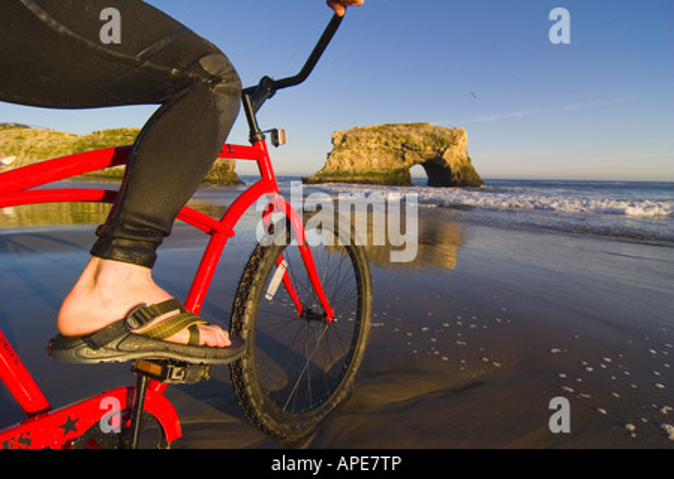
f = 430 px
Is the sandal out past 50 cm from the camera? Yes.
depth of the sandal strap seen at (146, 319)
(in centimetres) 61.3 cm.
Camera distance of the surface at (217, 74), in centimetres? 65.8 cm.
